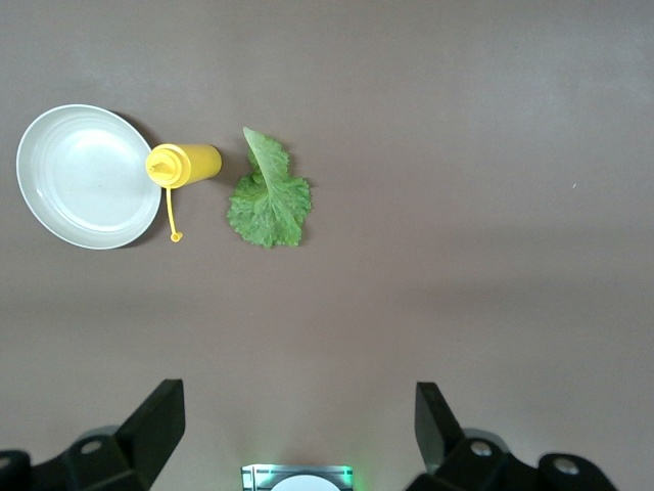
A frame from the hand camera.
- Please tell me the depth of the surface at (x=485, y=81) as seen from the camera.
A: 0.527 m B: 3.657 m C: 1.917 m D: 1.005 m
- A
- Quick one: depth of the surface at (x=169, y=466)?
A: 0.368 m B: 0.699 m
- B
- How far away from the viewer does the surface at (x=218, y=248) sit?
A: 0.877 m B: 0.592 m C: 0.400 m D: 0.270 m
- B
